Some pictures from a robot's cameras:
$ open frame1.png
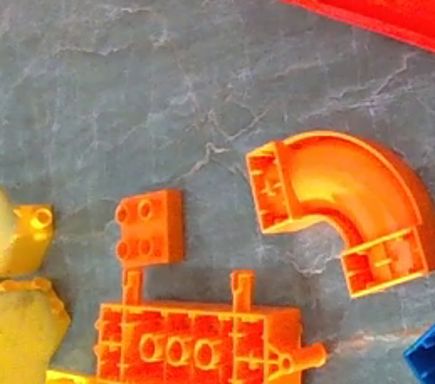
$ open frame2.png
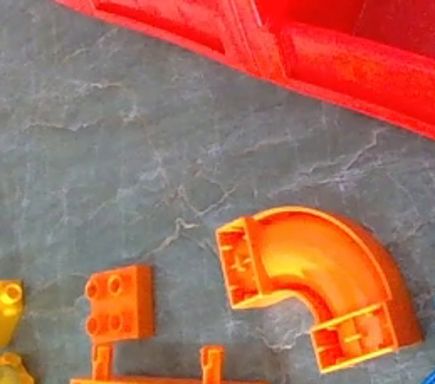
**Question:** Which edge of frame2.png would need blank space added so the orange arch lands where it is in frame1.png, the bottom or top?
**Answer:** bottom

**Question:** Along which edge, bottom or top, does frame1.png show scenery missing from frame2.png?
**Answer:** bottom

